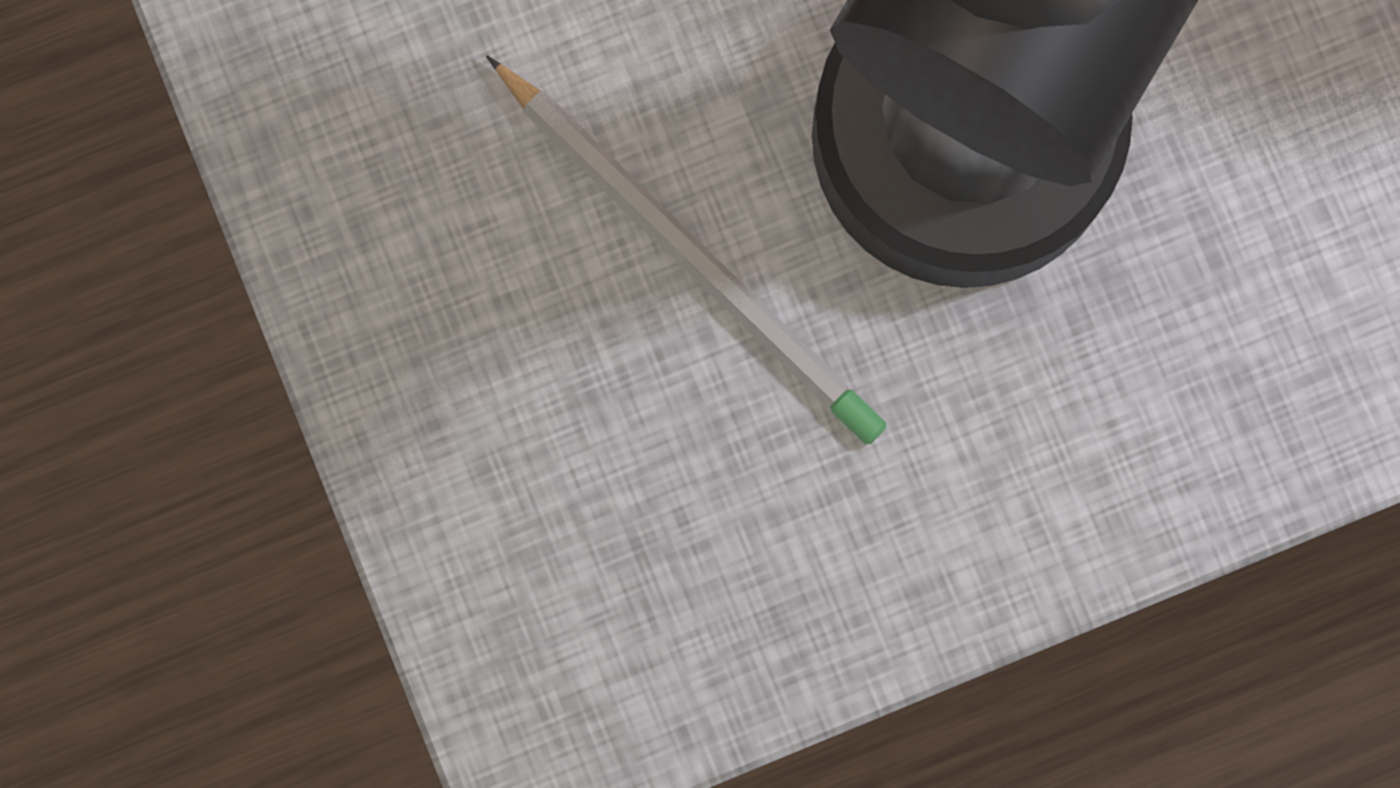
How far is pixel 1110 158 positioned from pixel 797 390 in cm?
10.3

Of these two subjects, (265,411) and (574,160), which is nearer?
(574,160)

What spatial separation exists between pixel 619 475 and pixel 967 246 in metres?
0.11

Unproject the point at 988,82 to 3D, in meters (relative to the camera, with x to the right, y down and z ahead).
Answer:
(0.056, -0.061, 0.557)

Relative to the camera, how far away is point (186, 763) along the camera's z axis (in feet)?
4.80

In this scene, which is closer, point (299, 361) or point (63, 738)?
point (299, 361)

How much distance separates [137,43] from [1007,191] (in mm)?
885

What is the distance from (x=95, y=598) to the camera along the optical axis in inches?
58.03

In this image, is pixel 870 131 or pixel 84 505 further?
pixel 84 505

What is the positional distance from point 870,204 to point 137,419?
832 mm

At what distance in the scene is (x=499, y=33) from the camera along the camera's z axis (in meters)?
0.77

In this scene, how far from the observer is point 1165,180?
30.03 inches

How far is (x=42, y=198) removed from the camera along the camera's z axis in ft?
4.91

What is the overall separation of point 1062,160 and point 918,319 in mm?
180

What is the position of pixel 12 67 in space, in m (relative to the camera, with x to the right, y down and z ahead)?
(-0.363, -0.172, 1.506)

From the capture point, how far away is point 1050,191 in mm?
727

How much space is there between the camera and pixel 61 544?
1.48 m

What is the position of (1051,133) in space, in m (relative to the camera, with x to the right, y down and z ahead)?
(0.070, -0.052, 0.566)

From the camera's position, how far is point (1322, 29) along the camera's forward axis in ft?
2.52

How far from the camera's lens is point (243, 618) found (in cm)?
147.3

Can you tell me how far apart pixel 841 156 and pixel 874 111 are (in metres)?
0.01
